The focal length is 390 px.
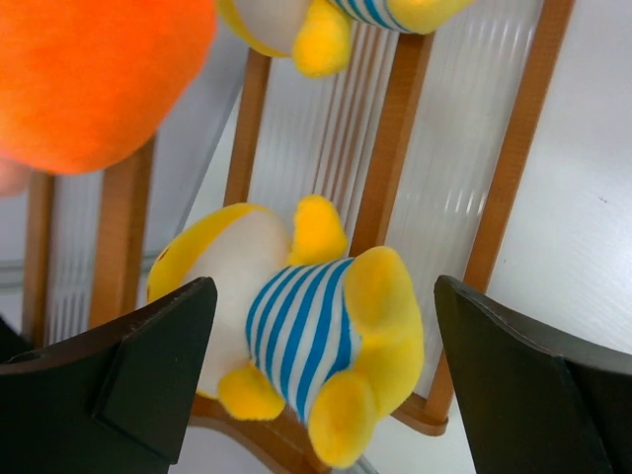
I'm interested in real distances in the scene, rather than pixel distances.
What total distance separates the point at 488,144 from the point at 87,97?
0.326 meters

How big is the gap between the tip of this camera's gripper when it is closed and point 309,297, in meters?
0.039

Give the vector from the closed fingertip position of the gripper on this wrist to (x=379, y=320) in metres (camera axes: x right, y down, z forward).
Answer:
(0.023, 0.015, 0.010)

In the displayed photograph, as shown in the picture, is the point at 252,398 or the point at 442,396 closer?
the point at 252,398

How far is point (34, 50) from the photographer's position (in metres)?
0.075

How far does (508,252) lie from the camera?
333 mm

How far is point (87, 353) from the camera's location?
0.077 meters

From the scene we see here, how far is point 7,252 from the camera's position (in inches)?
18.62

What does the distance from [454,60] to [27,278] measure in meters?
0.371

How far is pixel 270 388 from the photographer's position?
0.655ft

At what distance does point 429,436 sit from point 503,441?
1.088 ft

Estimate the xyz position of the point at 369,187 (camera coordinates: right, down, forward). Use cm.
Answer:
(3.0, -3.1, 23.7)

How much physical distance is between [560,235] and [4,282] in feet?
2.012

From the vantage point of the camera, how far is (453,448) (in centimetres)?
36.8

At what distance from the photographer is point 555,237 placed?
312 millimetres

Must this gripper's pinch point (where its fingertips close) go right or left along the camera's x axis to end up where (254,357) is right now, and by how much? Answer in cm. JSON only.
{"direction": "left", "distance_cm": 3.7}

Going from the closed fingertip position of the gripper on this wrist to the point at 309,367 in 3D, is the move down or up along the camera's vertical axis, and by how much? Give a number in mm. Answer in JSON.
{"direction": "down", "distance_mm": 41}

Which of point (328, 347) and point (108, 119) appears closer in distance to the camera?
point (108, 119)

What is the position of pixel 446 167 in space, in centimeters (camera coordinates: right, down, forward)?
(11.8, -6.6, 36.1)

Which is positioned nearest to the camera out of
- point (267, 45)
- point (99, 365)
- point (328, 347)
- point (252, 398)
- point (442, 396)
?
point (99, 365)

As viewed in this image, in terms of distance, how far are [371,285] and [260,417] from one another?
9.9 cm

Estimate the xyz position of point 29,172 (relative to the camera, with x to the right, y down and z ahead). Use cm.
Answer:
(-9.1, -2.0, 11.8)

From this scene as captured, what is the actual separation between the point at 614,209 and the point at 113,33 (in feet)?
1.109

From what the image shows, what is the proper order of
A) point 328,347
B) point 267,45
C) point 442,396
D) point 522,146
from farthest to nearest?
1. point 442,396
2. point 522,146
3. point 267,45
4. point 328,347

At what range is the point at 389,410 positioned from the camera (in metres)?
0.179

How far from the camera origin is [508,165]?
316 millimetres

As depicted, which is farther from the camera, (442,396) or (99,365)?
(442,396)
